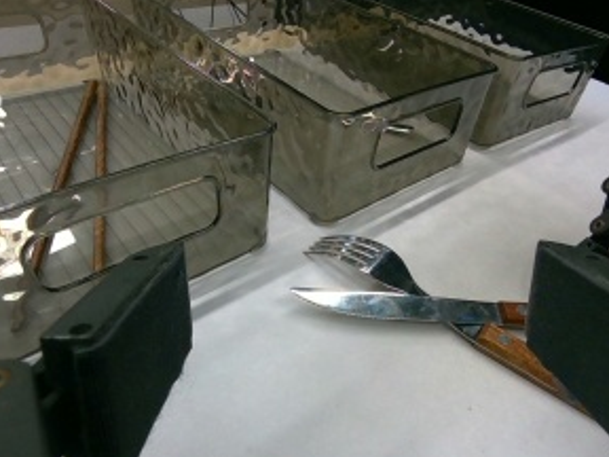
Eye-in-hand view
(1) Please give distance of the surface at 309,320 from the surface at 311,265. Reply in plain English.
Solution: The surface at 309,320 and the surface at 311,265 are 1.5 in apart.
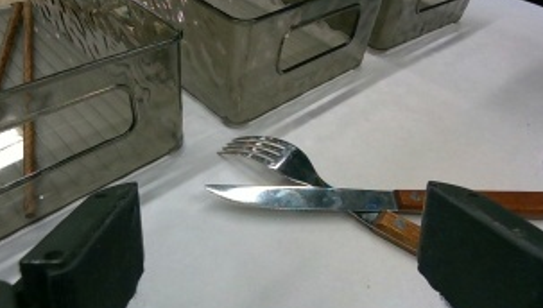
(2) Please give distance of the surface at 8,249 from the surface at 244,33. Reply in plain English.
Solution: The surface at 8,249 and the surface at 244,33 are 6.5 in apart.
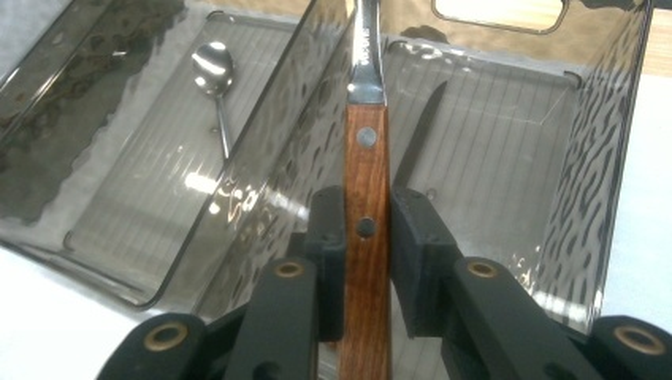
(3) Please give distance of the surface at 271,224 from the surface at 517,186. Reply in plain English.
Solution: The surface at 271,224 and the surface at 517,186 are 6.5 in apart.
